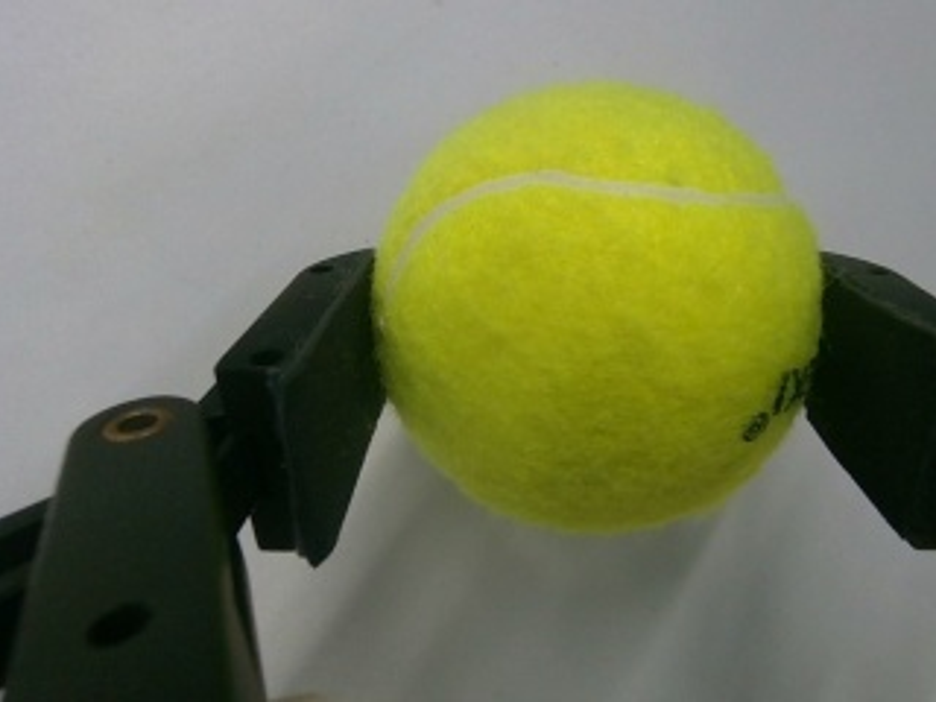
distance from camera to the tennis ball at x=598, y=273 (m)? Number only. 0.079
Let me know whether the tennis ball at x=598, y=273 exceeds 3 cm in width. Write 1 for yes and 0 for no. 1
